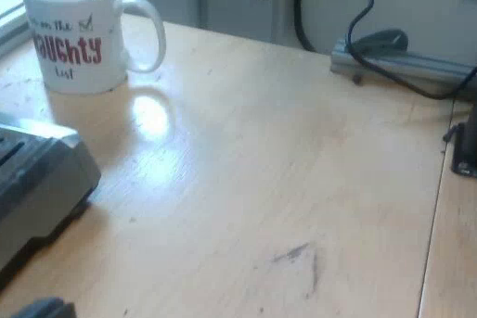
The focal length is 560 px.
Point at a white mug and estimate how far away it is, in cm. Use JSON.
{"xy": [74, 30], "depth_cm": 50.2}
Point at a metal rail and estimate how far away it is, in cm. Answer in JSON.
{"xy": [410, 63], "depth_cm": 58.8}
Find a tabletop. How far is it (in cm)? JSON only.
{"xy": [429, 241], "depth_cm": 41.2}
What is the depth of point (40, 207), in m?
0.369
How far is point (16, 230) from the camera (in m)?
0.350
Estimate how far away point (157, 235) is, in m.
0.402
